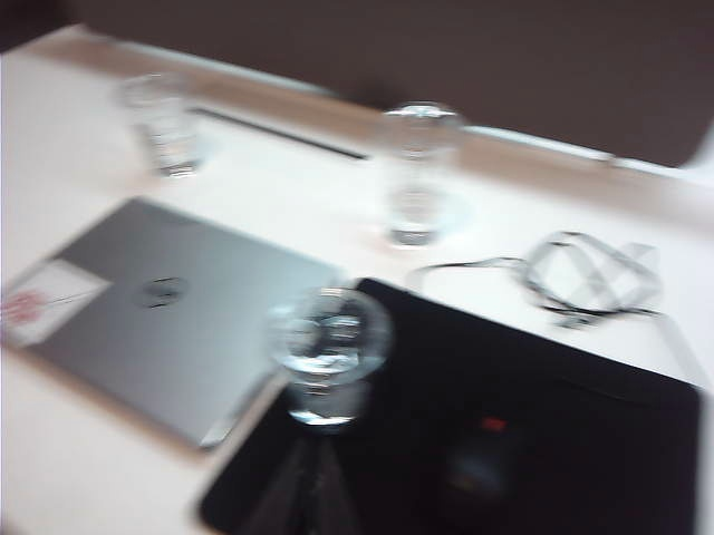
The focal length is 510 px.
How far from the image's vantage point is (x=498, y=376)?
47.8 centimetres

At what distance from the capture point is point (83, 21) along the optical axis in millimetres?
1071

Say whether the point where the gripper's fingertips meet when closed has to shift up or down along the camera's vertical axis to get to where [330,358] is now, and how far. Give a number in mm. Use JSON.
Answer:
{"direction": "down", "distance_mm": 32}

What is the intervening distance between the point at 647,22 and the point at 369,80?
391 millimetres

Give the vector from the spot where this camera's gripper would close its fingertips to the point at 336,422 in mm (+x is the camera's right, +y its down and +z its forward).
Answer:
(-14, 94, 329)

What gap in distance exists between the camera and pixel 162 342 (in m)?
0.50

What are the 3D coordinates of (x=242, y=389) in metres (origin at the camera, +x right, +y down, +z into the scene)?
(-0.110, 0.112, 0.462)

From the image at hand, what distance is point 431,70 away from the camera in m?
0.74

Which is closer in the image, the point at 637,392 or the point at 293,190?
the point at 637,392

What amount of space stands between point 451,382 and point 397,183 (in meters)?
0.21

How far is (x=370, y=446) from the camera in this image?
0.43 meters

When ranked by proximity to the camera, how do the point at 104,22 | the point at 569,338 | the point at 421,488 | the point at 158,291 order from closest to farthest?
the point at 421,488
the point at 569,338
the point at 158,291
the point at 104,22

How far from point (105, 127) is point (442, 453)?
2.494ft

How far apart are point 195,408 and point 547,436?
1.003 ft

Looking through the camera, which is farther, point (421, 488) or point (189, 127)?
point (189, 127)

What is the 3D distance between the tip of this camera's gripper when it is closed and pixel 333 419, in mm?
335

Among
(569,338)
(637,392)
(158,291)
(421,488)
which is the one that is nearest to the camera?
(421,488)

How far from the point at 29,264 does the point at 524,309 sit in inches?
22.99

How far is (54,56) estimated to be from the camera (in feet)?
3.53

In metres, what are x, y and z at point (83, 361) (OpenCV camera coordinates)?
(-0.271, 0.093, 0.492)

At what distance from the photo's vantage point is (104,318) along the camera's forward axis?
529mm

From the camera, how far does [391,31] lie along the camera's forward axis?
0.73 meters

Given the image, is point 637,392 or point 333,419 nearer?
point 333,419

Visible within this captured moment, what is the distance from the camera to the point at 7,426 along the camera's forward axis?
46.3 centimetres

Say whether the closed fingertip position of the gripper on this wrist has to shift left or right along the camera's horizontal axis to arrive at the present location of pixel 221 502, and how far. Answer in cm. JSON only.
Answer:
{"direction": "left", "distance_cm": 10.4}

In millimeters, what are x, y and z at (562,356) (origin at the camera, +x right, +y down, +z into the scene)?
(193, 87, 492)

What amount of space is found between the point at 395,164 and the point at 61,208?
1.573 ft
